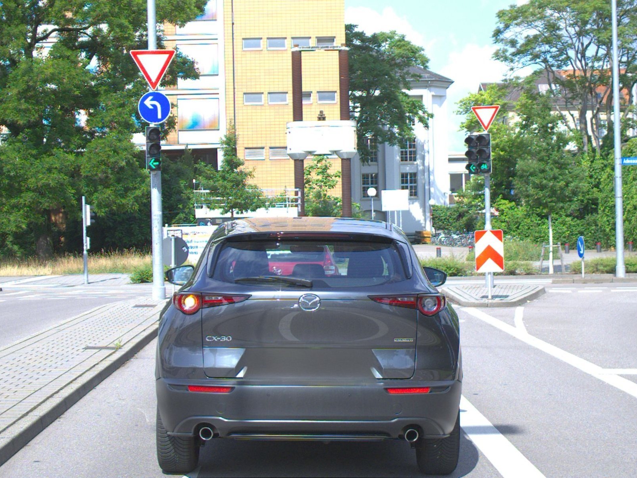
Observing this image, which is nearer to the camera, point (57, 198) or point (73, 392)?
point (73, 392)

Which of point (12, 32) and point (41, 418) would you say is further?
point (12, 32)

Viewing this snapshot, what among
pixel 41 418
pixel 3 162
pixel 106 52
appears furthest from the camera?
pixel 106 52

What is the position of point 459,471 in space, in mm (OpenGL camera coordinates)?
(801, -1311, -7761)

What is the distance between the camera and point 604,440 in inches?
384

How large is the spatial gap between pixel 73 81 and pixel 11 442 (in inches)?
2163

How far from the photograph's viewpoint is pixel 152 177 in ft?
214

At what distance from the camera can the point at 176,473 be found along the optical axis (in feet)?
23.8

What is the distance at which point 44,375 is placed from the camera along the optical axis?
40.5ft

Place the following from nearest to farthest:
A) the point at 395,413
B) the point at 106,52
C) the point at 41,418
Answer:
the point at 395,413
the point at 41,418
the point at 106,52

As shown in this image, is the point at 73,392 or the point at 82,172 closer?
the point at 73,392

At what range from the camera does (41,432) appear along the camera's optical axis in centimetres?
929

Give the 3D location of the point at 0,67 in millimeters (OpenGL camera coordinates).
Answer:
(-16990, 9104, -72703)

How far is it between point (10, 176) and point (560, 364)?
50.2 metres

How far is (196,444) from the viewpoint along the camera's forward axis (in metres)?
7.40

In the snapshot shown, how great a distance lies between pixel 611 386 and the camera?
507 inches

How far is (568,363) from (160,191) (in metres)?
51.5

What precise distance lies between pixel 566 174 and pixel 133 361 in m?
37.5

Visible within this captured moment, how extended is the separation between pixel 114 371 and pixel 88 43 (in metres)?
61.8

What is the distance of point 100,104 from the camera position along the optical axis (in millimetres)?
65338

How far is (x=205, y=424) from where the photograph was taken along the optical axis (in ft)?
23.8

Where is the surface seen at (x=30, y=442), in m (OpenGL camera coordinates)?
(-1.89, -1.33, -8.95)

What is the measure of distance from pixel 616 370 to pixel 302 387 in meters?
7.74
